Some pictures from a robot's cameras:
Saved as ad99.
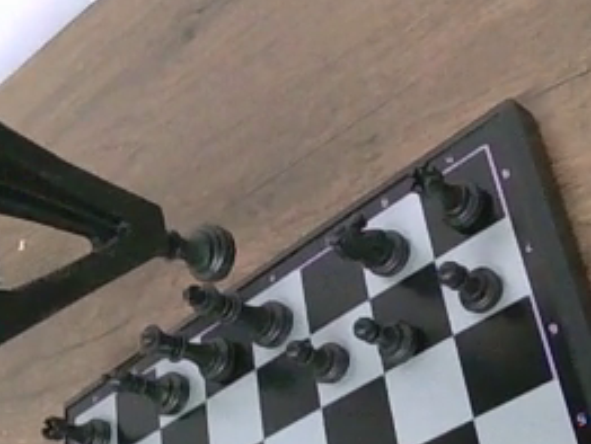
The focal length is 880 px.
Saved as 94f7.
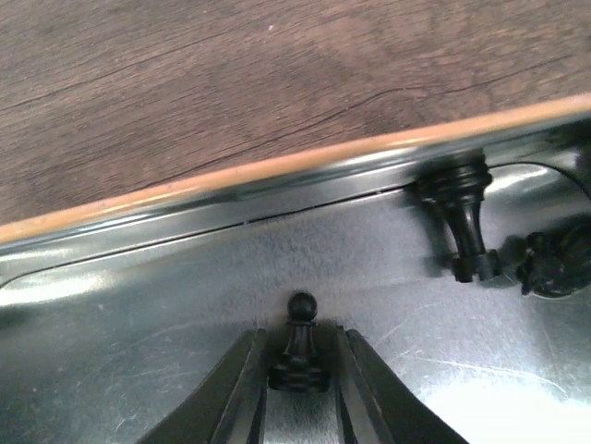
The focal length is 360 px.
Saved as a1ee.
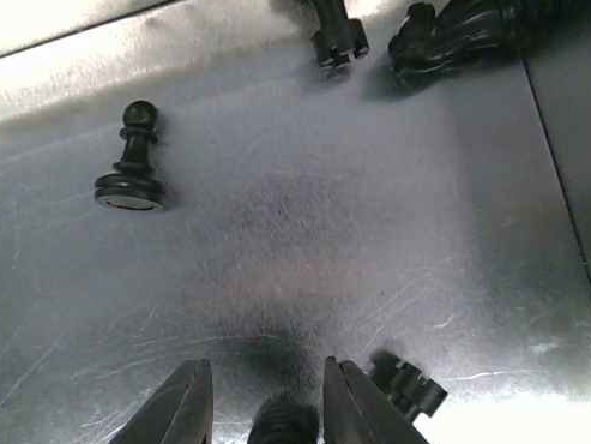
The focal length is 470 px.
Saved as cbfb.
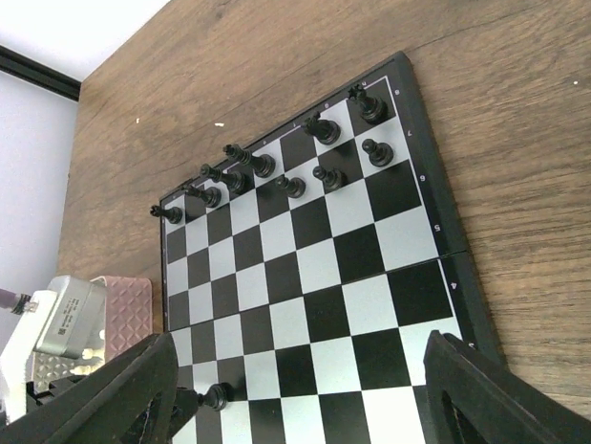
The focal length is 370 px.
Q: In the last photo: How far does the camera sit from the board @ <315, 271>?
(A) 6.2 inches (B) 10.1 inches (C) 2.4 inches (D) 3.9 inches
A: B
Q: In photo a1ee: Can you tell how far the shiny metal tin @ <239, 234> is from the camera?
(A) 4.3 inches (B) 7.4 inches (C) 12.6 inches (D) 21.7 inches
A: A
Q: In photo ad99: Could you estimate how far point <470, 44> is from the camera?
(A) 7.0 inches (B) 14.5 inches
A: B
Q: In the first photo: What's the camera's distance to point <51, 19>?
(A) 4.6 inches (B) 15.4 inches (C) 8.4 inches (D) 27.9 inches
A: D
